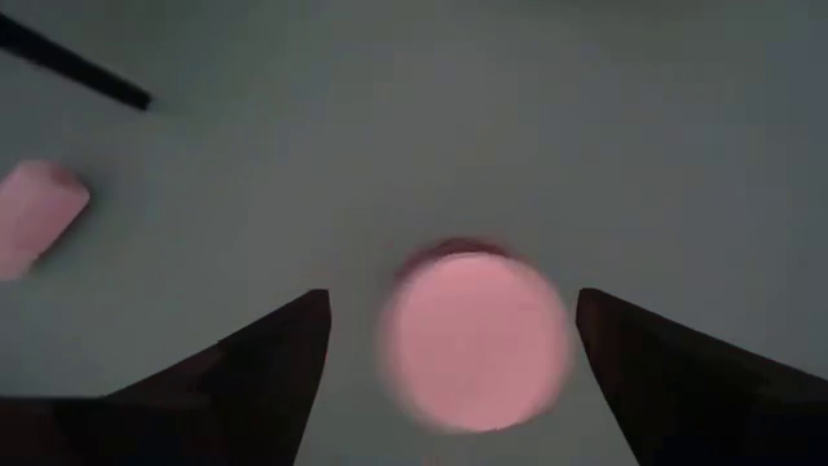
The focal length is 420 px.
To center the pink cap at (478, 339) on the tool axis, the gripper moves 0.009 m right and 0.021 m down.
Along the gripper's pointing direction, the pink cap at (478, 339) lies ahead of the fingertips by 0.018 m.
